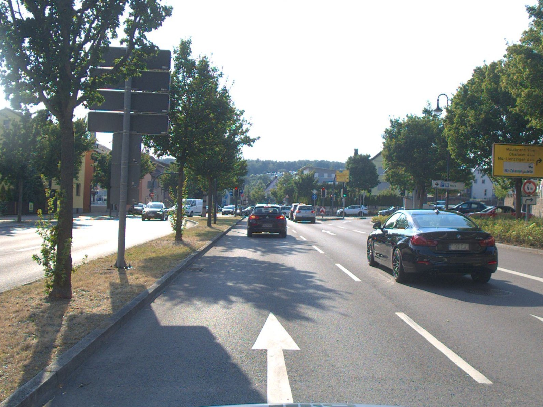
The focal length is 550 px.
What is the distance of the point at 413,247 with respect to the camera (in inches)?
385

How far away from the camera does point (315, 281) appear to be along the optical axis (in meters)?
10.5

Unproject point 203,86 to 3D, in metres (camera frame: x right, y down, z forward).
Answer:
(-2.24, -3.66, 17.96)

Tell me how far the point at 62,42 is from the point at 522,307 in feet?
24.9

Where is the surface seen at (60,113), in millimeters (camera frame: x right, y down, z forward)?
(-2863, -1165, 7506)

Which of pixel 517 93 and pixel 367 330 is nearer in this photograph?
pixel 367 330

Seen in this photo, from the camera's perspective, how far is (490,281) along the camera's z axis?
34.1ft

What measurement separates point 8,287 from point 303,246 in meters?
11.3

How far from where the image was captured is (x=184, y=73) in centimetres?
1761

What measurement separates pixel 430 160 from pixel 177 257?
82.6ft

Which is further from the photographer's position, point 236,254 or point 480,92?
point 480,92

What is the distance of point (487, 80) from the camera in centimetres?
2416

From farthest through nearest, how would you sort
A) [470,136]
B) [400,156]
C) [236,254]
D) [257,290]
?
[400,156], [470,136], [236,254], [257,290]

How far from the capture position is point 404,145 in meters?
36.0

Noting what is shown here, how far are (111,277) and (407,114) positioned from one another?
1260 inches

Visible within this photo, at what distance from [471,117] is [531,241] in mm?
7785

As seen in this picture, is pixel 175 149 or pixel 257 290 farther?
pixel 175 149

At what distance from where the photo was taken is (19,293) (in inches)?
312

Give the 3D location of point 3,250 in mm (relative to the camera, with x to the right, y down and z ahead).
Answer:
(-8045, 1356, 16645)

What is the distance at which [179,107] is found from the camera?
63.6ft

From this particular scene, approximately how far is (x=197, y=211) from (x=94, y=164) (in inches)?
550

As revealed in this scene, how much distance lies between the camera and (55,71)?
292 inches

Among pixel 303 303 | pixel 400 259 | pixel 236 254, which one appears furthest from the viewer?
pixel 236 254
